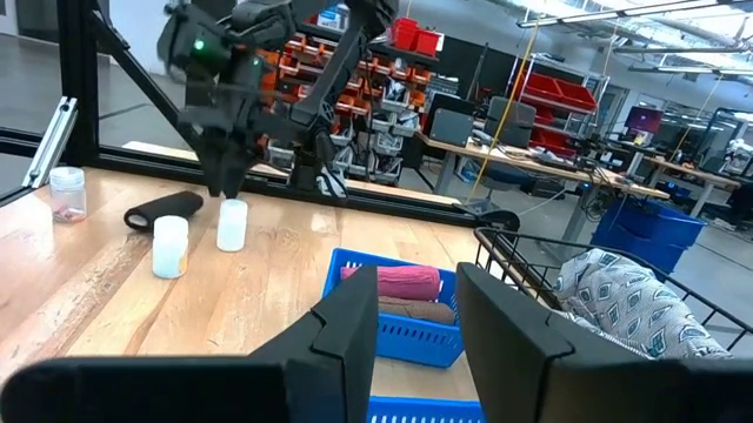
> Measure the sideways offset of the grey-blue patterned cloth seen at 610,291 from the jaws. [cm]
22cm to the right, roughly.
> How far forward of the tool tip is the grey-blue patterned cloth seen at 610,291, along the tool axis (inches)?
9in forward.
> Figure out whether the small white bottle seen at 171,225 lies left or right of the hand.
Should be left.
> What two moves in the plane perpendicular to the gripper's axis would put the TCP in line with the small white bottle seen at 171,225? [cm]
It's 23cm to the left and 10cm down.
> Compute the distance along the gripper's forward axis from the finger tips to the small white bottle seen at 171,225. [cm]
Roughly 28cm ahead of the tips.
